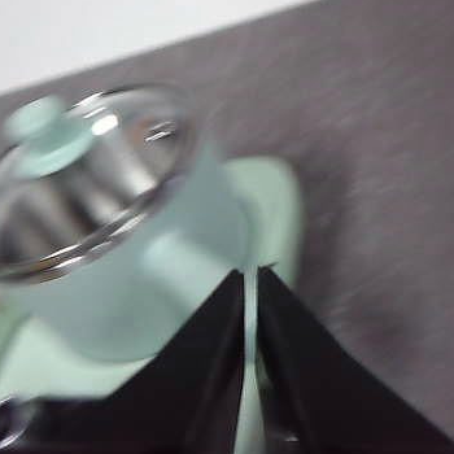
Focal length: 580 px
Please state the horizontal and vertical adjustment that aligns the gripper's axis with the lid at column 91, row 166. It's 9.6 centimeters left and 6.8 centimeters down.
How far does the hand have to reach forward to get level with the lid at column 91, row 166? 22.5 centimeters or so.
